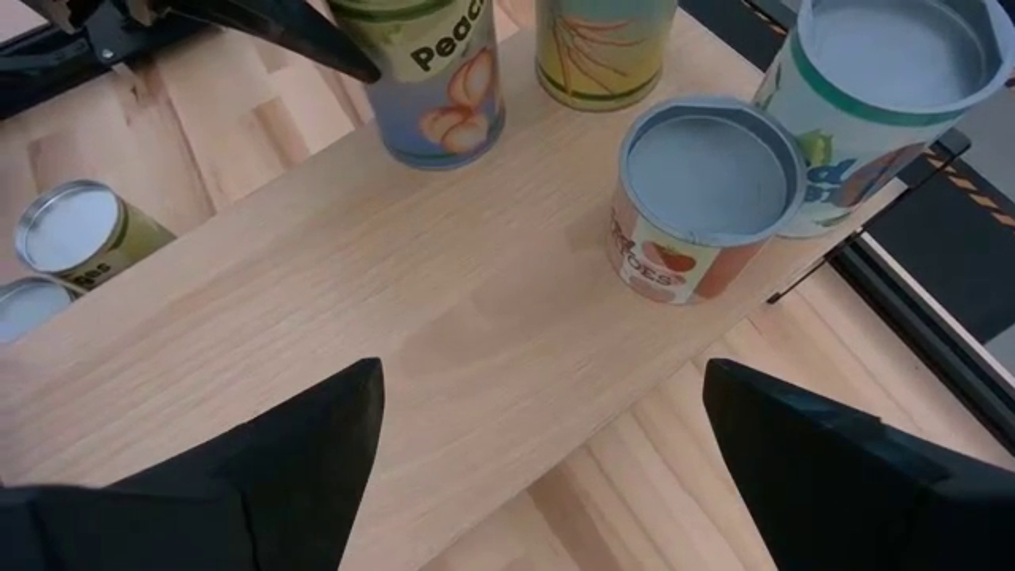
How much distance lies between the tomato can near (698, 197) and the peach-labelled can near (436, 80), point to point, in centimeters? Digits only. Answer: 11.3
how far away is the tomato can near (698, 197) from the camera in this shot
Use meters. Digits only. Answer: 0.191
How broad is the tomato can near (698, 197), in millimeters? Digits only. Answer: 61
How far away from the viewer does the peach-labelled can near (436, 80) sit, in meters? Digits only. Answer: 0.209
